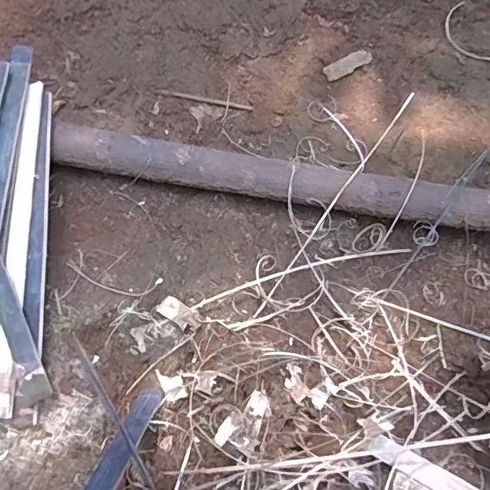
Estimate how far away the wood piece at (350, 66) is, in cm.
81.3
